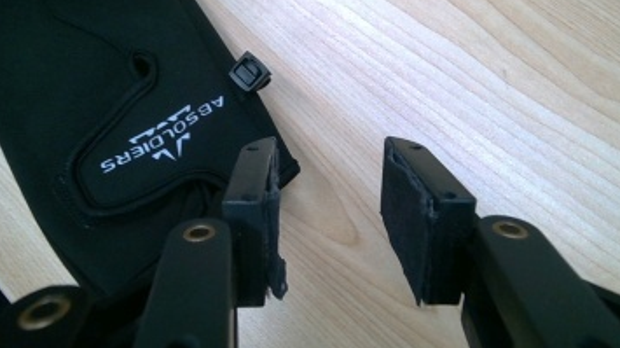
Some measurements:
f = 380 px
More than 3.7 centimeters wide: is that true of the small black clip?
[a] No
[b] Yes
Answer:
[a] No
